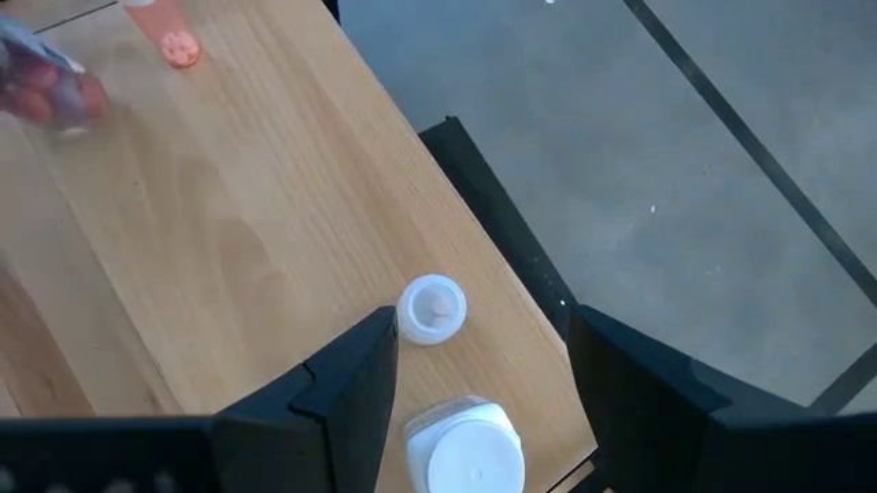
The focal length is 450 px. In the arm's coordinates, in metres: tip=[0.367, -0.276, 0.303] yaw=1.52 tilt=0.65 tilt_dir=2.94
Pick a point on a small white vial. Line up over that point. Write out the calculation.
Small white vial: pixel (430, 308)
Spot straight below the gripper: (433, 356)
Offset right in the image ≈ -0.006 m
Offset up in the image ≈ 0.019 m
Image right, in the arm's axes = (cos(yaw), sin(yaw)) = (cos(1.52), sin(1.52)) = (0.051, 0.999)
Image up, in the arm's axes = (-sin(yaw), cos(yaw)) = (-0.999, 0.051)
Move = offset right · image right + offset up · image up = -0.006 · (0.051, 0.999) + 0.019 · (-0.999, 0.051) = (-0.019, -0.005) m
Target = tip + move = (0.367, -0.276) + (-0.019, -0.005) = (0.348, -0.281) m
Distance to move = √((-0.019)² + (-0.005)²) = 0.01965 m
Lined up already (within 0.02 m)? 0.01965 < 0.02, so yes
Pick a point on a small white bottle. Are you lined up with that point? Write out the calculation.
Small white bottle: pixel (463, 452)
Spot straight below the gripper: (433, 356)
Offset right in the image ≈ 0.006 m
Offset up in the image ≈ -0.041 m
Image right, in the arm's axes = (cos(yaw), sin(yaw)) = (cos(1.52), sin(1.52)) = (0.051, 0.999)
Image up, in the arm's axes = (-sin(yaw), cos(yaw)) = (-0.999, 0.051)
Move = offset right · image right + offset up · image up = 0.006 · (0.051, 0.999) + (-0.041) · (-0.999, 0.051) = (0.041, 0.004) m
Target = tip + move = (0.367, -0.276) + (0.041, 0.004) = (0.408, -0.272) m
Distance to move = √(0.041² + 0.004²) = 0.041 m
Lined up (within 0.02 m)? 0.041 ≥ 0.02, so no
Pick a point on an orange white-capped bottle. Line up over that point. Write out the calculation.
Orange white-capped bottle: pixel (178, 48)
Spot straight below the gripper: (433, 356)
Offset right in the image ≈ -0.166 m
Offset up in the image ≈ 0.185 m
Image right, in the arm's axes = (cos(yaw), sin(yaw)) = (cos(1.52), sin(1.52)) = (0.051, 0.999)
Image up, in the arm's axes = (-sin(yaw), cos(yaw)) = (-0.999, 0.051)
Move = offset right · image right + offset up · image up = -0.166 · (0.051, 0.999) + 0.185 · (-0.999, 0.051) = (-0.193, -0.156) m
Target = tip + move = (0.367, -0.276) + (-0.193, -0.156) = (0.174, -0.432) m
Distance to move = √((-0.193)² + (-0.156)²) = 0.248 m
Lined up already (within 0.02 m)? 0.248 ≥ 0.02, so no
